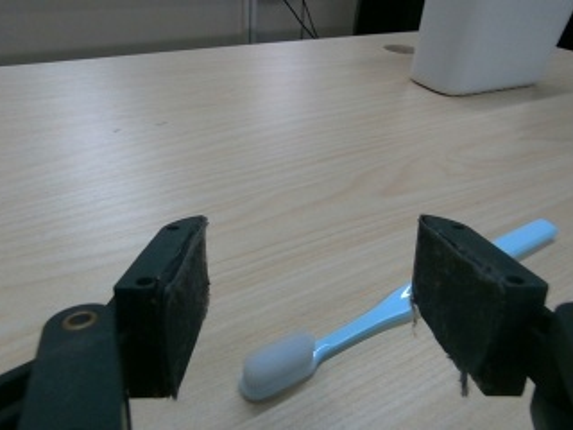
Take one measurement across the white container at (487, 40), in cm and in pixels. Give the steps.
Actual size ≈ 14.1 cm
Edge pixels: (416, 47), (554, 47)
Size in pixels = 554 − 416 = 138 px
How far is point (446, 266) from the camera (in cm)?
8.5
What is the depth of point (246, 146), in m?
0.276
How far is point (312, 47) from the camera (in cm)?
51.0
